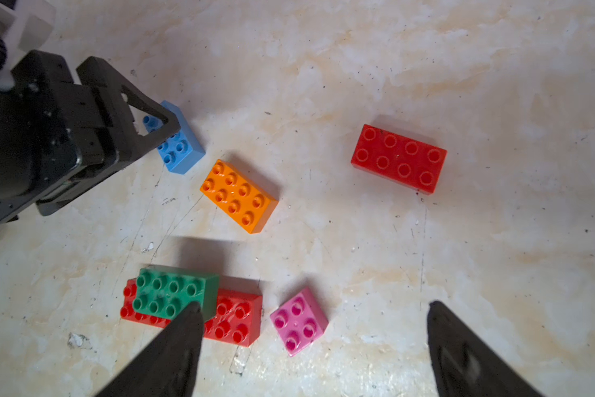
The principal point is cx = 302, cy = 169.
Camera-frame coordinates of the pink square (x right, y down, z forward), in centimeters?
(-0.7, 11.2, 20.8)
